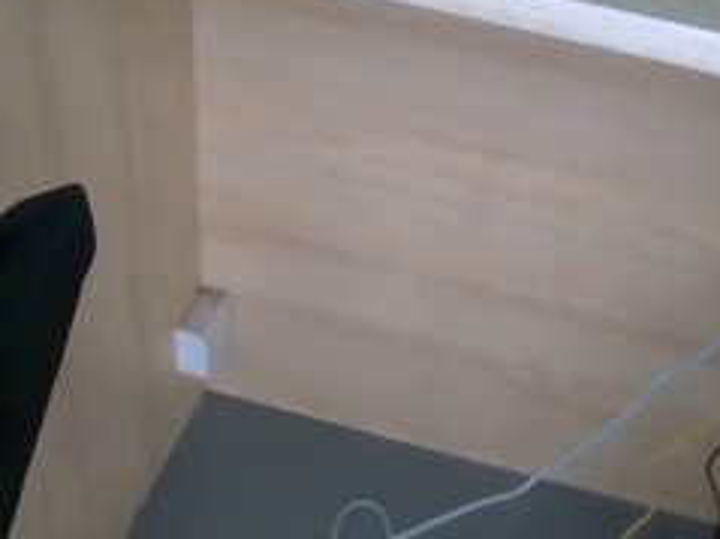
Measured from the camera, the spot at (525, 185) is 40.9 inches away.
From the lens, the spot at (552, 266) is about 43.5 inches away.
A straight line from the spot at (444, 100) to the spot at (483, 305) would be 11.3 inches long.
